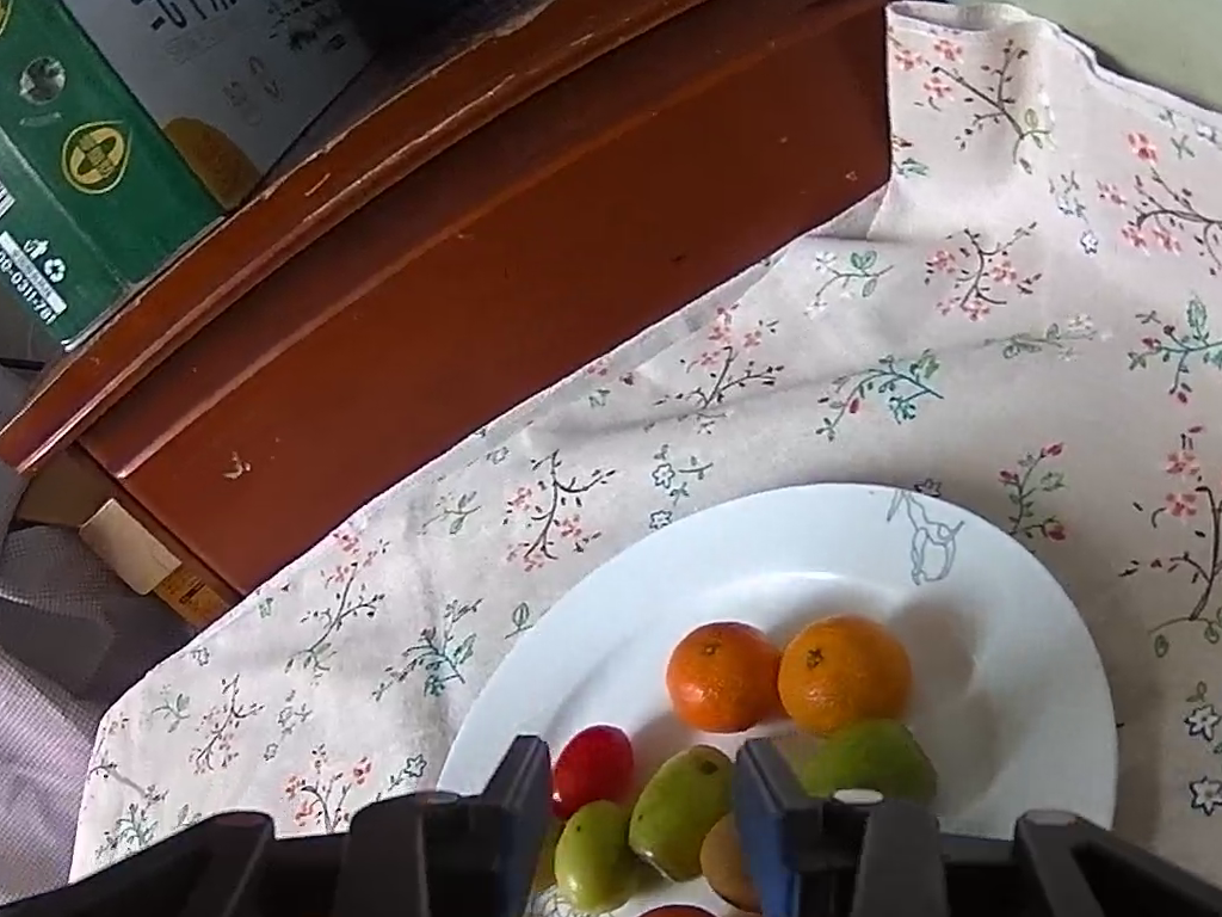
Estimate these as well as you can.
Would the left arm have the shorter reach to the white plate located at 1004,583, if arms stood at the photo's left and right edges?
no

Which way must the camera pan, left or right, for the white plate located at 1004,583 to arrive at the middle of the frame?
right

